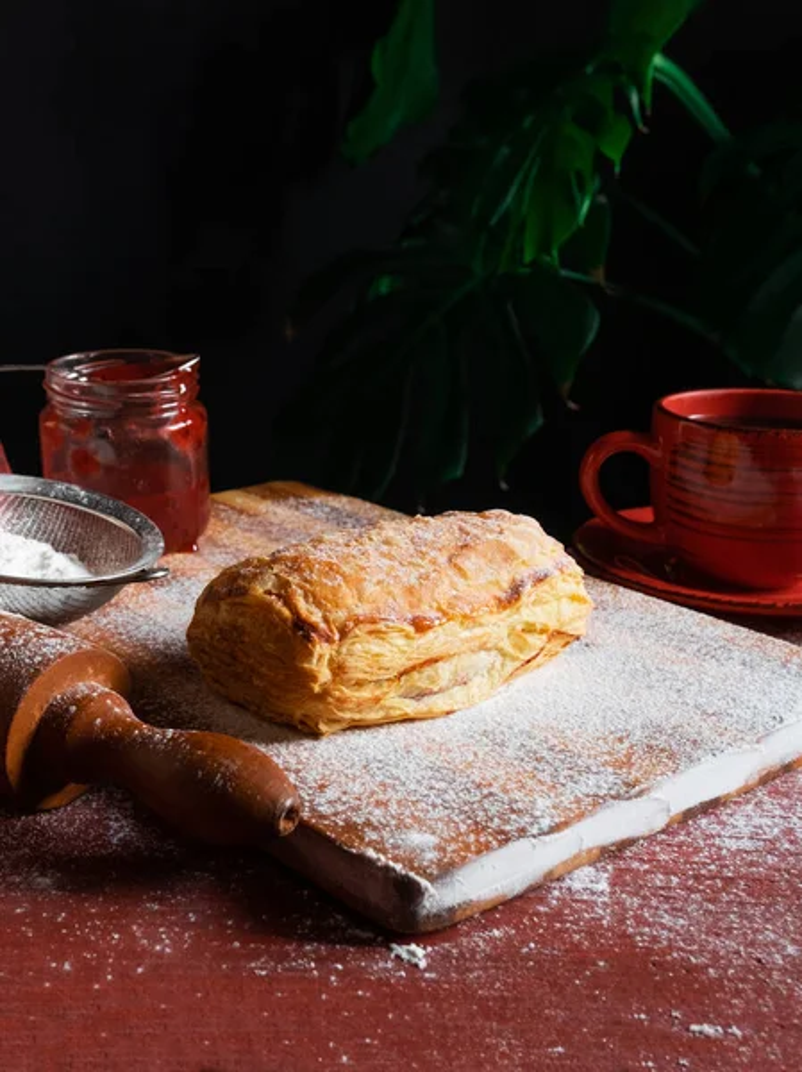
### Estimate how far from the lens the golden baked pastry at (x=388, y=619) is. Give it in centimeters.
60.9 cm

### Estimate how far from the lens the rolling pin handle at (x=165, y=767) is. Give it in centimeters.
55.0 cm

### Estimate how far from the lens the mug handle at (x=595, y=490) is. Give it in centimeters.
77.4 cm

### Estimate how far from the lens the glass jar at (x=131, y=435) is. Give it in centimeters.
75.2 cm

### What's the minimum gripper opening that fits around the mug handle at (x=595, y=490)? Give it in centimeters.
3.4 cm

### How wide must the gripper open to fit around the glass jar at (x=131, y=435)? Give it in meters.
0.071 m

